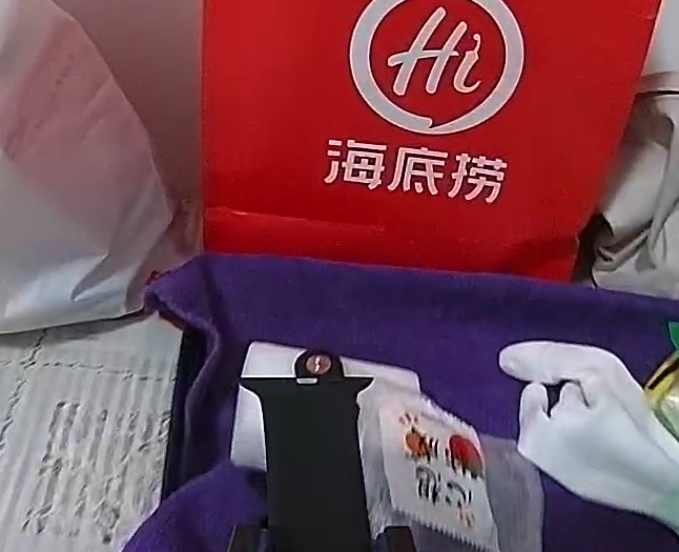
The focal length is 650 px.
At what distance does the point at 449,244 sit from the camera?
0.37m

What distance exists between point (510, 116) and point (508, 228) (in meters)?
0.07

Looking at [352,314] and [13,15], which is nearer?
[13,15]

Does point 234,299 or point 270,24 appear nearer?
point 270,24

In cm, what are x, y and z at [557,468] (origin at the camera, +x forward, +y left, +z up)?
(28.6, -10.5, -8.9)

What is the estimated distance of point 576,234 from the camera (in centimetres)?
37.0

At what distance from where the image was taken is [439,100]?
31.6 cm

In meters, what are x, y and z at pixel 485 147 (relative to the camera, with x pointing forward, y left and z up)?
(0.332, -0.076, 0.069)

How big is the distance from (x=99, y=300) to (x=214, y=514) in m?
0.14

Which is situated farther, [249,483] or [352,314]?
[352,314]

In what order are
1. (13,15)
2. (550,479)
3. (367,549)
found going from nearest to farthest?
(367,549), (13,15), (550,479)

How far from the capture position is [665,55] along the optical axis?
0.43 m

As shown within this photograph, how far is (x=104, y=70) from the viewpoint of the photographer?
0.29 metres

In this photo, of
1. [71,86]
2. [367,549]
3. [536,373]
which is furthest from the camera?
[536,373]

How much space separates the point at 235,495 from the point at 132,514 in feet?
0.18

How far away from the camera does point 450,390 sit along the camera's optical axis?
0.34m

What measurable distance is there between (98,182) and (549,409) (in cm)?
24.7

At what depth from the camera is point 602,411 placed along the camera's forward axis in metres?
0.28

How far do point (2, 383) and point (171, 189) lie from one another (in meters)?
0.15

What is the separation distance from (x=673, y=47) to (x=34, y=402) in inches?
19.40

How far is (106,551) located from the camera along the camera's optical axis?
237mm

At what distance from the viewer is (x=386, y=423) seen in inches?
10.12

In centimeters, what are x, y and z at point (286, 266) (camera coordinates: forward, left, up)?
(34.8, 2.8, 0.5)
